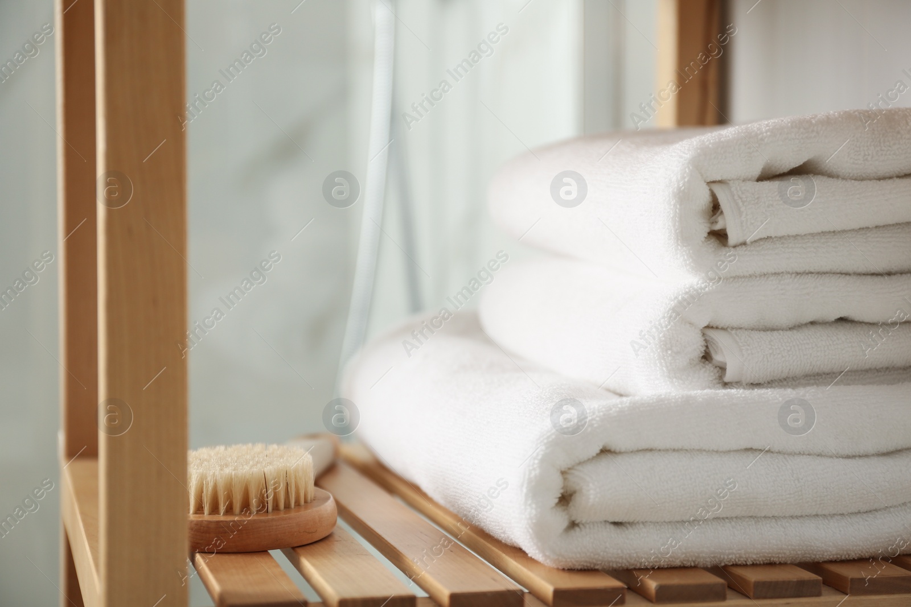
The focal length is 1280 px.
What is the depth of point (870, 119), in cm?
64.3
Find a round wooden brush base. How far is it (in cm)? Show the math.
Pixel: (263, 527)
Edges: (191, 538), (335, 518)
Size in the image = sqrt((335 - 191)**2 + (538 - 518)**2) = 145 px
Real size ~ 7.2 cm
Distance = focal length * real size / size in the image = 1280 * 7.2 / 145 = 63.6 cm
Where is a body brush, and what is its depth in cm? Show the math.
Pixel: (256, 499)
Edges: (191, 495), (335, 502)
Size in the image = sqrt((335 - 191)**2 + (502 - 495)**2) = 144 px
Real size ~ 7.3 cm
Distance = focal length * real size / size in the image = 1280 * 7.3 / 144 = 64.9 cm
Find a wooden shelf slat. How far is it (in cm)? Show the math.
Pixel: (771, 581)
Edges: (709, 570), (822, 585)
Size in the image = sqrt((822 - 709)**2 + (585 - 570)**2) = 114 px
Real size ~ 5.3 cm
Distance = focal length * real size / size in the image = 1280 * 5.3 / 114 = 59.5 cm
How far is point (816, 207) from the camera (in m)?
0.636
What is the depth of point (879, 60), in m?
0.801
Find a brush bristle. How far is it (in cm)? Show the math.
Pixel: (249, 479)
Edges: (188, 482), (312, 475)
Size in the image = sqrt((312 - 188)**2 + (482 - 475)**2) = 124 px
Real size ~ 6.4 cm
Distance = focal length * real size / size in the image = 1280 * 6.4 / 124 = 66.1 cm
